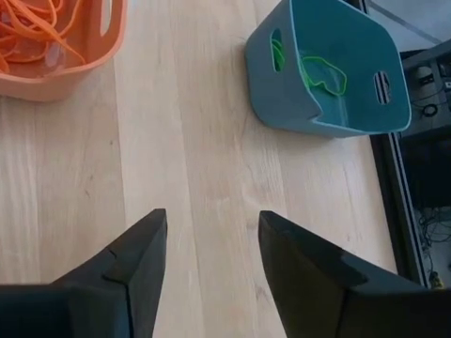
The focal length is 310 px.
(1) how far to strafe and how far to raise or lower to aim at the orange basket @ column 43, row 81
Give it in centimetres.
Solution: left: 7.1, up: 4.6
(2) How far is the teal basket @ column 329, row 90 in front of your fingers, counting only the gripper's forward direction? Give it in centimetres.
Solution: 22.4
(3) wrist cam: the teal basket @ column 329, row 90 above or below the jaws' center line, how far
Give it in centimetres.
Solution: up: 2.3
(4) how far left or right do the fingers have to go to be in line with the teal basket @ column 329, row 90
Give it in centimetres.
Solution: right: 13.5
